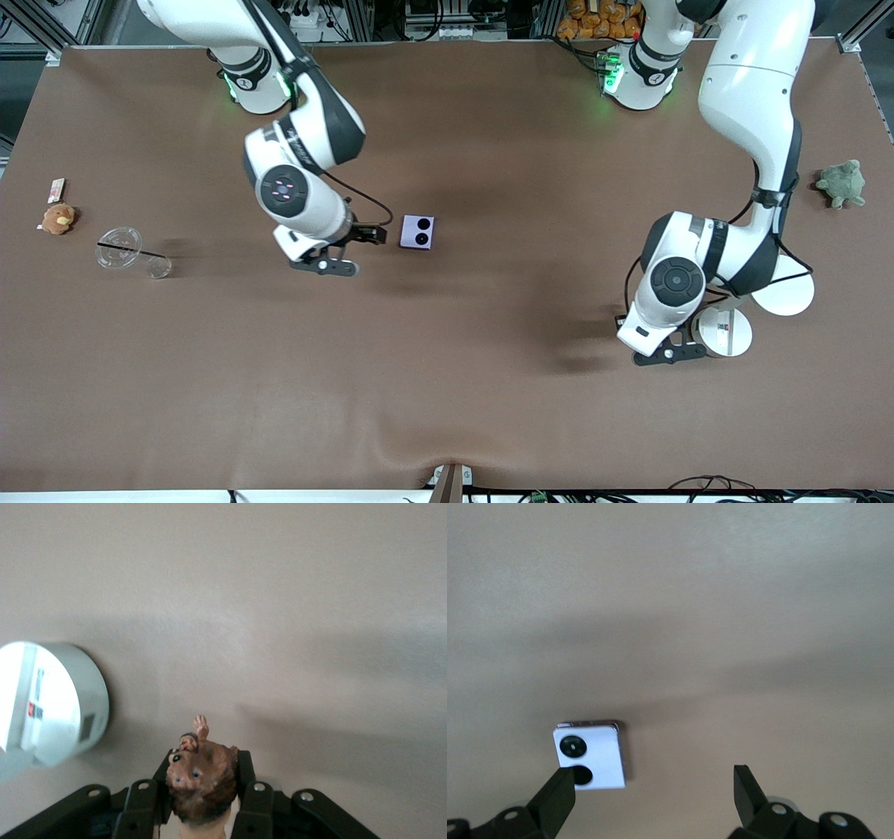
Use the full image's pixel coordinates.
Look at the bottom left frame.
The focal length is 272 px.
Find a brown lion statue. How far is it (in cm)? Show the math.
Position in the image: (203, 772)
Opposite edges: (166, 777), (235, 777)
Apparent span = 235 - 166 = 69 px
Physical span ~ 3.0 cm
Depth = focal length * physical span / apparent span = 272 * 3.0 / 69 = 11.8 cm
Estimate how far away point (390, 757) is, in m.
0.200
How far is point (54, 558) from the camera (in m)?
0.259
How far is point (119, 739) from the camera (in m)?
0.264
